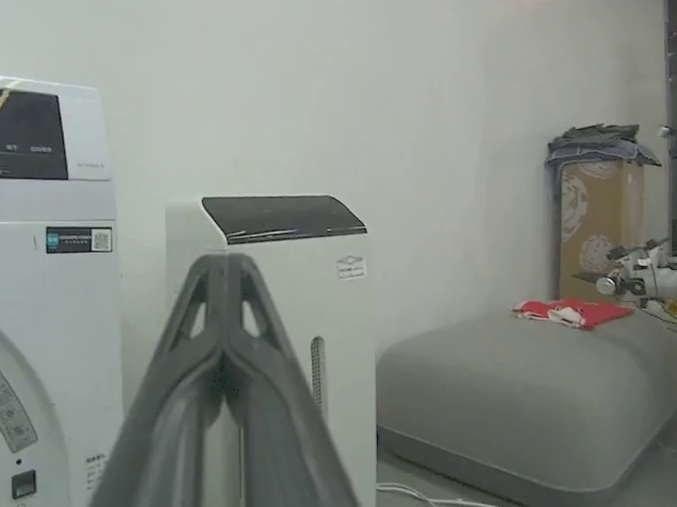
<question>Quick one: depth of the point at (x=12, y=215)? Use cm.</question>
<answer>42 centimetres or so.</answer>
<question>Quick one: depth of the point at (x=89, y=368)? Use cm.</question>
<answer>46 centimetres or so.</answer>
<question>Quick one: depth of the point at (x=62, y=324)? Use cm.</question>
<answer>44 centimetres or so.</answer>
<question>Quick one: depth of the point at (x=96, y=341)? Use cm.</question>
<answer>47 centimetres or so.</answer>
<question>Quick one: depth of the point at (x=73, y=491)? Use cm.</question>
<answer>46 centimetres or so.</answer>
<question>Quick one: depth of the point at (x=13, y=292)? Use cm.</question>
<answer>41 centimetres or so.</answer>
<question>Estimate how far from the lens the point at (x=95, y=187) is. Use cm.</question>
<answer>Looks like 48 centimetres.</answer>
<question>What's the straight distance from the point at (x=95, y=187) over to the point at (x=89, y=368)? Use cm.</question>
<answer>Somewhere around 18 centimetres.</answer>
